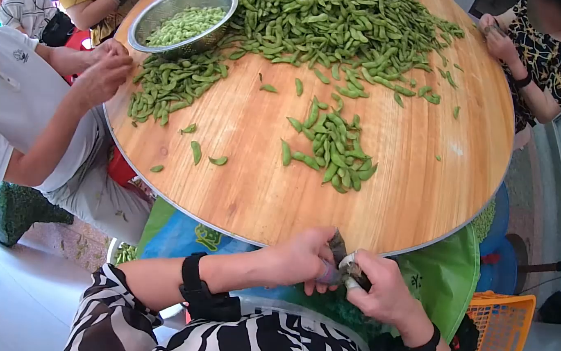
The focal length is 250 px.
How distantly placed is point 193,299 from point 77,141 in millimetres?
583

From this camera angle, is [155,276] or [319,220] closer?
[155,276]

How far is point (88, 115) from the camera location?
1.843 ft

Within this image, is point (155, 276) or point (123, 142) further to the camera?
point (123, 142)

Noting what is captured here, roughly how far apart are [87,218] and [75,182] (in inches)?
4.54

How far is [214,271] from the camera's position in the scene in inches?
10.25

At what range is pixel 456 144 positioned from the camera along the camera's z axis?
406 mm

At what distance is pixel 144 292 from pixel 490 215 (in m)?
1.12

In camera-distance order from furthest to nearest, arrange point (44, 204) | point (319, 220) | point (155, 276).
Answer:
1. point (44, 204)
2. point (319, 220)
3. point (155, 276)

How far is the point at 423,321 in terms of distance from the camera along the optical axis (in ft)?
0.83

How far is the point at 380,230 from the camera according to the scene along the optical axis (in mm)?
366

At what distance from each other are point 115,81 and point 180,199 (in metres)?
0.27

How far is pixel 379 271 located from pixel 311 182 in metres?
0.17

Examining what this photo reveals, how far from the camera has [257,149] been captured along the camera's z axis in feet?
1.33

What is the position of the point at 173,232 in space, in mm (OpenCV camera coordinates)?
(-214, 115, 465)

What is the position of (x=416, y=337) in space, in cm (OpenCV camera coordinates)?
(18.7, 20.6, 24.5)

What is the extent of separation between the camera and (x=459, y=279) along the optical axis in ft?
1.17

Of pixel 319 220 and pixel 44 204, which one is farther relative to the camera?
pixel 44 204

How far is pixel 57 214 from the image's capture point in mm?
981

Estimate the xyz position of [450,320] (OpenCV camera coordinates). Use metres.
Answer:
(0.330, 0.259, 0.332)

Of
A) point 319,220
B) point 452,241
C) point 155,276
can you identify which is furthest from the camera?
point 452,241

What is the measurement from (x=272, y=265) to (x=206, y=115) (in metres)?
0.29

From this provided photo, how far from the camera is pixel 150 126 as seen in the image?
0.42 m
